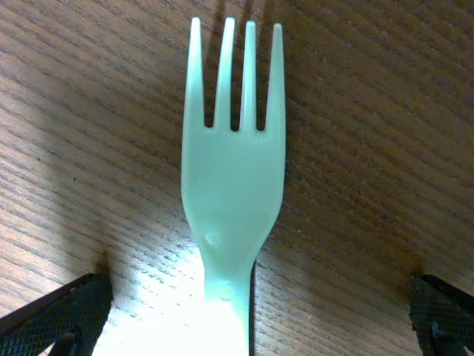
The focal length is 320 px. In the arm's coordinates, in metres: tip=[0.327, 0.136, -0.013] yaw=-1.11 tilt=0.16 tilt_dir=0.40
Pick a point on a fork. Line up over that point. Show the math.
Fork: pixel (234, 159)
Where the gripper would land: (252, 292)
Error right in the picture ≈ -0.005 m
Error up in the picture ≈ 0.041 m
Picture right, in the arm's axes = (cos(yaw), sin(yaw)) = (cos(-1.11), sin(-1.11)) = (0.445, -0.896)
Picture up, in the arm's axes = (-sin(yaw), cos(yaw)) = (0.896, 0.445)
Move = error right × picture right + error up × picture up = -0.005 × (0.445, -0.896) + 0.041 × (0.896, 0.445) = (0.035, 0.023) m
Target = tip + move = (0.327, 0.136) + (0.035, 0.023) = (0.362, 0.159) m
Length of the move = √(0.035² + 0.023²) = 0.042 m
Lined up before the move (within 0.02 m)? 0.042 ≥ 0.02, so no
